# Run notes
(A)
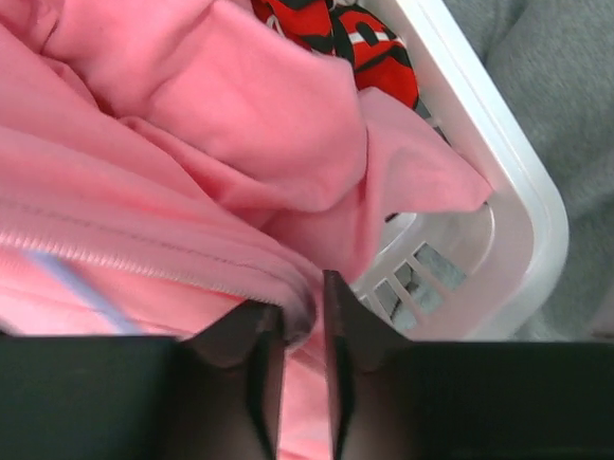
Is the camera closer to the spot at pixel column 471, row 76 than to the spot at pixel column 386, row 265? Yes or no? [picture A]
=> Yes.
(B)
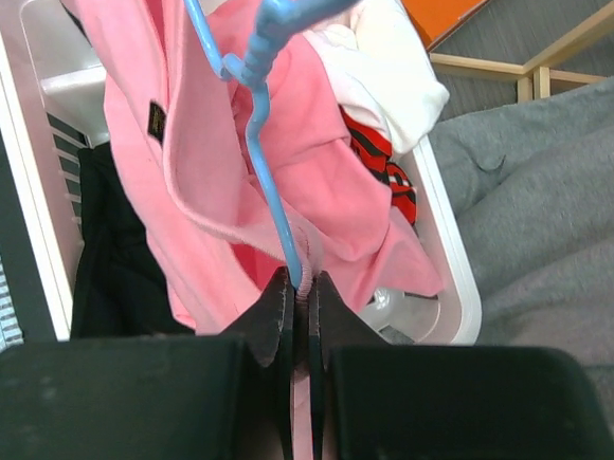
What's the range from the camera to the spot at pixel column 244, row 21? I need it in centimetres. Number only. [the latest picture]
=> 29.9
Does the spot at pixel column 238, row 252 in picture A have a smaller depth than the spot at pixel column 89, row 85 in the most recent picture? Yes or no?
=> Yes.
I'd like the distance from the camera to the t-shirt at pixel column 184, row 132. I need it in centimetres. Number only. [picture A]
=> 18.4
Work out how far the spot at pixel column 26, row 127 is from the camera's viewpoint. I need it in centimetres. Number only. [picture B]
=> 30.8
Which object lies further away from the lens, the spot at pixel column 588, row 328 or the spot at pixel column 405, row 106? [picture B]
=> spot at pixel column 405, row 106
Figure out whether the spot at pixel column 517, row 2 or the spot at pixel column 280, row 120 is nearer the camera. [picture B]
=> spot at pixel column 280, row 120
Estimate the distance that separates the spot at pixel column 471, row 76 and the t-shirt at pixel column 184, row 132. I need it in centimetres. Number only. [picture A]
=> 13.0
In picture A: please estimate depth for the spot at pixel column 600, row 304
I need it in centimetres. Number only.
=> 18.5
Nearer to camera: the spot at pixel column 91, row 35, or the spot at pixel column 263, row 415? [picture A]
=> spot at pixel column 263, row 415
